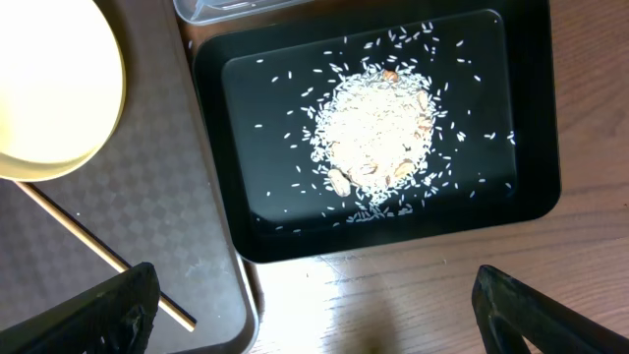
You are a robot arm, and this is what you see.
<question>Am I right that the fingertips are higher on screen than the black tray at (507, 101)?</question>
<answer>No</answer>
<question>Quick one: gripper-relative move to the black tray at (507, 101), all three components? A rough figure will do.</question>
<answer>0.17 metres to the right, then 0.01 metres up, then 0.21 metres forward</answer>
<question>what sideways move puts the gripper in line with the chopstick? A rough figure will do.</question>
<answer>0.19 metres to the left</answer>
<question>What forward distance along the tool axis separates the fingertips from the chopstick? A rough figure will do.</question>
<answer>Approximately 0.17 metres</answer>
